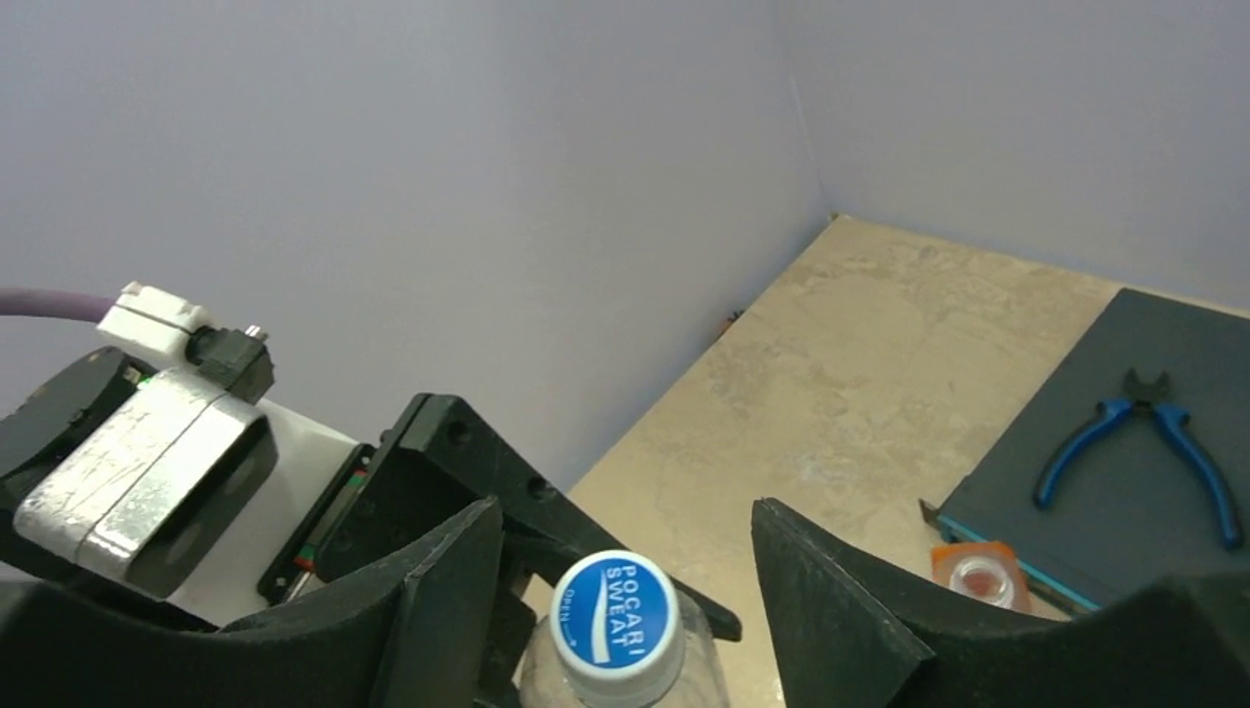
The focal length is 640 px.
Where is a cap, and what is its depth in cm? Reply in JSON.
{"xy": [618, 634], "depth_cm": 14.1}
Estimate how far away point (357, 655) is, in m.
0.066
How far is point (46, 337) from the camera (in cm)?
46.1
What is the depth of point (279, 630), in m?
0.064
